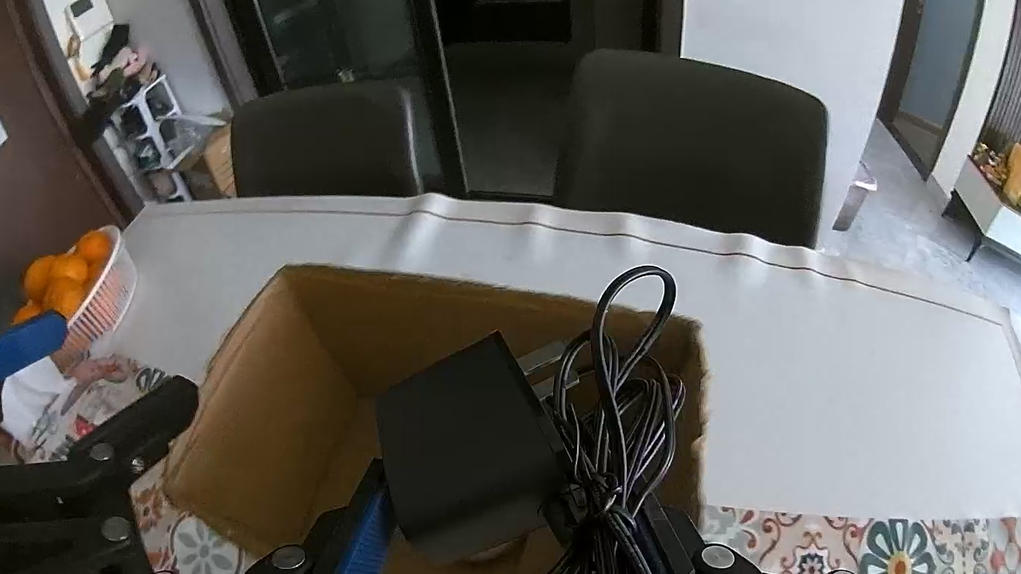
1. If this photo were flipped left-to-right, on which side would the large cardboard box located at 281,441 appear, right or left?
Right
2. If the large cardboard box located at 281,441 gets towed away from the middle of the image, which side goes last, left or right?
Right
